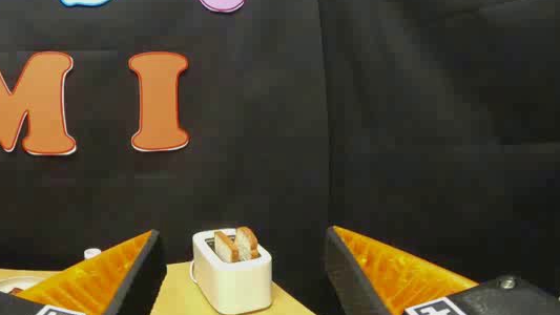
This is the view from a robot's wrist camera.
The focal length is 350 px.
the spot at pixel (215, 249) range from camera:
70.0 centimeters
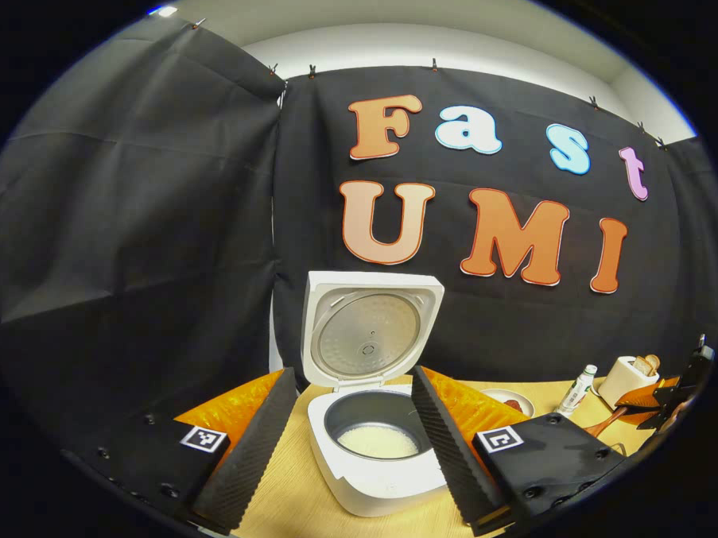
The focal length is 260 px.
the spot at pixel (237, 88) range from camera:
61.4 centimeters
